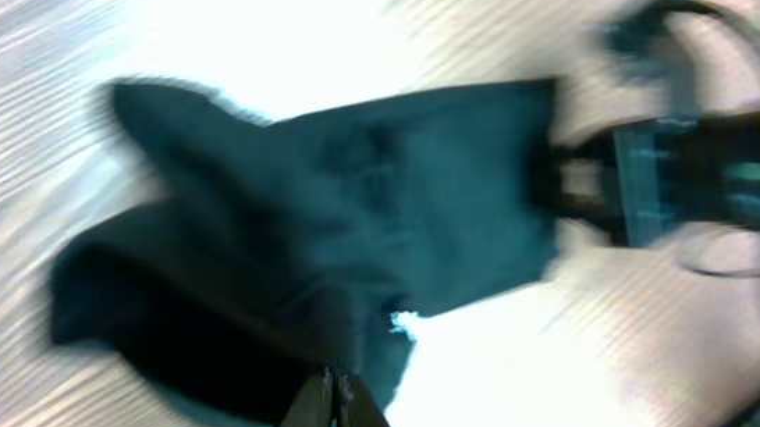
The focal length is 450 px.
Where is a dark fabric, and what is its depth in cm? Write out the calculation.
Position in the image: (347, 214)
Edges: (61, 255), (556, 250)
Size in the image = sqrt((556 - 61)^2 + (255 - 250)^2) = 495 px
Actual size: about 36.6 cm
Distance = focal length * actual size / size in the image = 450 * 36.6 / 495 = 33.3 cm
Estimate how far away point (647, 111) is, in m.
0.377
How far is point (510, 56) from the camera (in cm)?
34.6
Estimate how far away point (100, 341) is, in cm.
30.0
